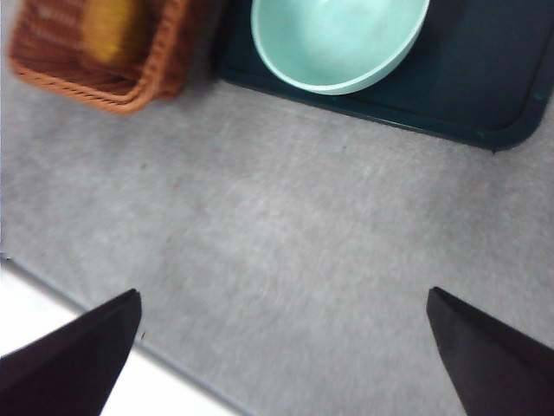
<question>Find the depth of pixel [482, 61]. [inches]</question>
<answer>10.5 in</answer>
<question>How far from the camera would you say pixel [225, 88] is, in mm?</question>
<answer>349 mm</answer>
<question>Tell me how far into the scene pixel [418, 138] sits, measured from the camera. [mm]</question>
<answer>283 mm</answer>
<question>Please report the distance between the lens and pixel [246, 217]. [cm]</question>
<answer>33.1 cm</answer>
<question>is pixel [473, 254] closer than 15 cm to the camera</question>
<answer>no</answer>
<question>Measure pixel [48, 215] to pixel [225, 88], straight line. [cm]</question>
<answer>24.0 cm</answer>
